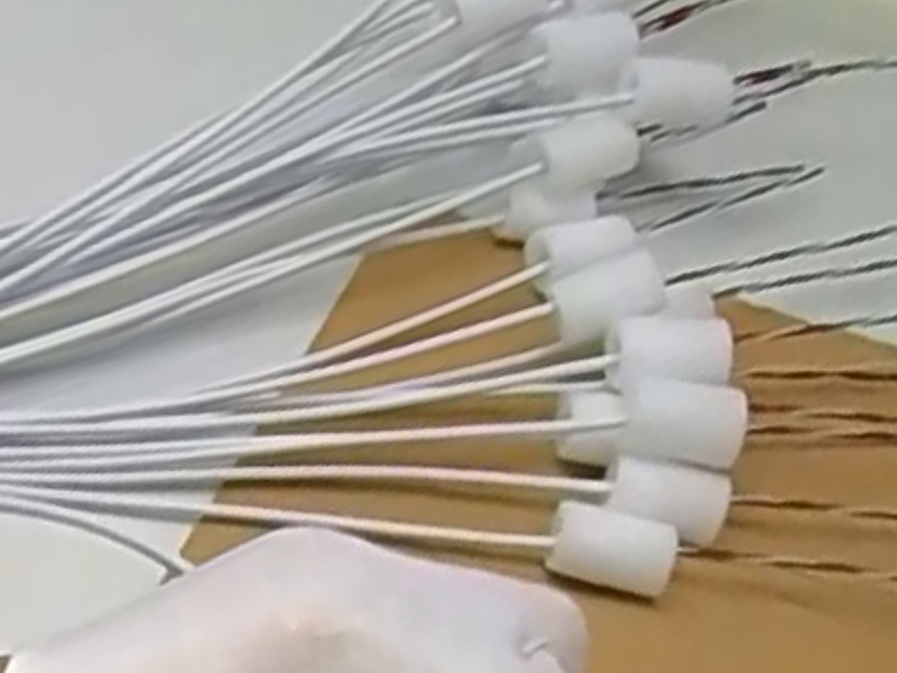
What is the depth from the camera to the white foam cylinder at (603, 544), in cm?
40.4
